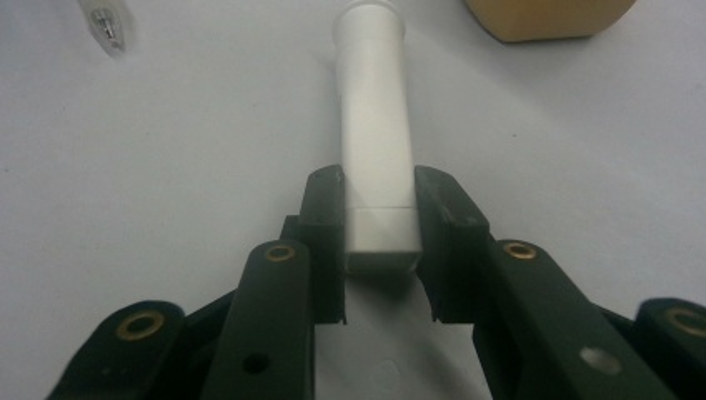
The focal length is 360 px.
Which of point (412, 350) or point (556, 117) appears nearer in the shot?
point (412, 350)

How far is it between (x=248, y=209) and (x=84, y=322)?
0.05 metres

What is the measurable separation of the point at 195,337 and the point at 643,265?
0.398 feet

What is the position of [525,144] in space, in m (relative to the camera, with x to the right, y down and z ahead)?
(0.060, -0.019, 0.126)

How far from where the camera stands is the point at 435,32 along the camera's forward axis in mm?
153

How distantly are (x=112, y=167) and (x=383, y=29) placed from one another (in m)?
0.10

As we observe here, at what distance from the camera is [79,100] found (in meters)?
0.13

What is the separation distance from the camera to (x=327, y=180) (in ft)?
0.28

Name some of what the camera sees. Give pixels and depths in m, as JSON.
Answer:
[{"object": "marker", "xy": [375, 117], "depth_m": 0.091}, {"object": "holder", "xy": [540, 17], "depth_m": 0.135}]

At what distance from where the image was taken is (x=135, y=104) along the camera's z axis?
0.426ft

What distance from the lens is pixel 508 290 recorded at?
6.1cm

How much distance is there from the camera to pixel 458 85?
0.455 ft

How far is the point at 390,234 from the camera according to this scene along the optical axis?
7.9 cm

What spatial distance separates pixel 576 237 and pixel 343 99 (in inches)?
3.20

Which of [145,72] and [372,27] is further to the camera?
[145,72]

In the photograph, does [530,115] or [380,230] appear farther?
[530,115]

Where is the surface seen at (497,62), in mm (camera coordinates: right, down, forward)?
(58, -55, 145)

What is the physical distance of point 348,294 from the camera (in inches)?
3.90
